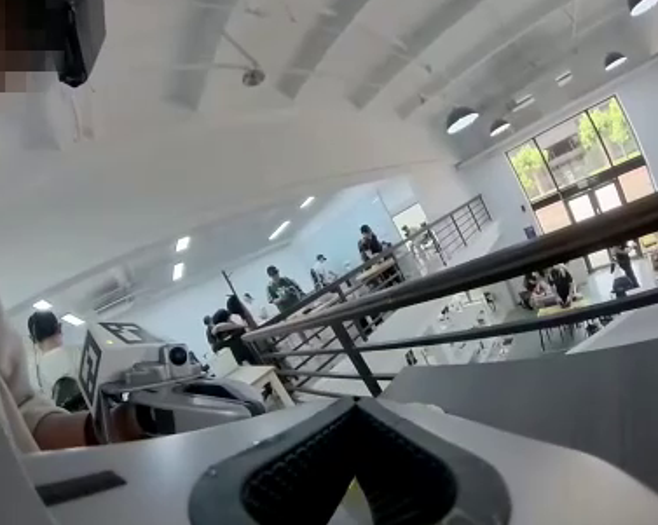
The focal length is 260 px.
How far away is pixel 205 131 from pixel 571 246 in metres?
3.460

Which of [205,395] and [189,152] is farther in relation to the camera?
[189,152]

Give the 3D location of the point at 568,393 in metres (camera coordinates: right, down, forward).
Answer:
(0.464, 0.256, 0.361)

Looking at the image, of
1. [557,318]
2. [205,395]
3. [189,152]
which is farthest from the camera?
[189,152]

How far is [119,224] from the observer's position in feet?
7.389

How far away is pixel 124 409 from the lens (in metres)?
0.164

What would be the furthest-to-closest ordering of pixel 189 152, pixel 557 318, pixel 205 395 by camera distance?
pixel 189 152 > pixel 557 318 > pixel 205 395

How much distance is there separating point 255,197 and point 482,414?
120.53 inches

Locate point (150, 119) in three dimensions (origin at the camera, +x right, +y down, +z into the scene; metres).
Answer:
(-1.989, -1.579, 2.486)

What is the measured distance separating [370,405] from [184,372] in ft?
0.651

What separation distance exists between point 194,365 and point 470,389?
24.53 inches

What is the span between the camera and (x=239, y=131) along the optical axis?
10.042ft

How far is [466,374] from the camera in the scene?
62.8 centimetres

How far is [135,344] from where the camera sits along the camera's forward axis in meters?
0.204

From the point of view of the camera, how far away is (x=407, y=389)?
72.7 cm

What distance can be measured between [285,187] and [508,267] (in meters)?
3.036

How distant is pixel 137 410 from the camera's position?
0.159m

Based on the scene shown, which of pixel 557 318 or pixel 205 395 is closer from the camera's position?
pixel 205 395

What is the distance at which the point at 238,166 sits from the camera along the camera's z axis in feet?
9.830

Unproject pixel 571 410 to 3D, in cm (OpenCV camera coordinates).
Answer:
(43.8, 27.1, 32.4)

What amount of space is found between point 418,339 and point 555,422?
0.609 metres

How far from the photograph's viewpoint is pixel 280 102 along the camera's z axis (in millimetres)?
3297
